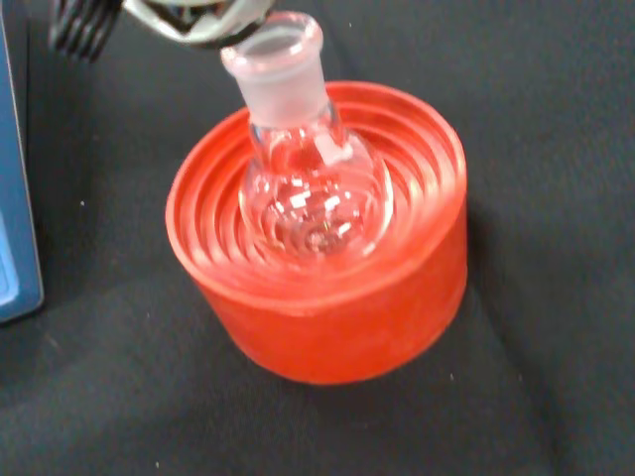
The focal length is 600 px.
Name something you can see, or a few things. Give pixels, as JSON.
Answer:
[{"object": "small clear round-bottom flask", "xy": [314, 193]}, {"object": "red ribbed ring stand", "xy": [338, 317]}]

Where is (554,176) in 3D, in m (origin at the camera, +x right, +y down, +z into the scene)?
(0.090, -0.024, 0.235)

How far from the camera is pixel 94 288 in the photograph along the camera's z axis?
245 mm

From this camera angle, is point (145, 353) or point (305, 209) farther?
point (145, 353)

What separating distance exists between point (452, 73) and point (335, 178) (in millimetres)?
131

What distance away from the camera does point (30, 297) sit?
0.226m

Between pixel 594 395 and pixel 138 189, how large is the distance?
0.201m

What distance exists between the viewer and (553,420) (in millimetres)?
179

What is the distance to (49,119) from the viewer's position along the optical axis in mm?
322

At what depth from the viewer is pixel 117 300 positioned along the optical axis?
0.238m

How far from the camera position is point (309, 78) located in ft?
0.516

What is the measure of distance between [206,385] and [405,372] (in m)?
0.068

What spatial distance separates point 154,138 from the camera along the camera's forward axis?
296 millimetres

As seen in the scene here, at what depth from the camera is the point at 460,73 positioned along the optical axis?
0.282 metres

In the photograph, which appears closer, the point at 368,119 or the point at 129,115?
the point at 368,119

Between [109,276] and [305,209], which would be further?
[109,276]

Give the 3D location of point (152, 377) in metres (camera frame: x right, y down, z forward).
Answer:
(-0.059, 0.049, 0.214)

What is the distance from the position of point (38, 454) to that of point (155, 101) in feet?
0.594
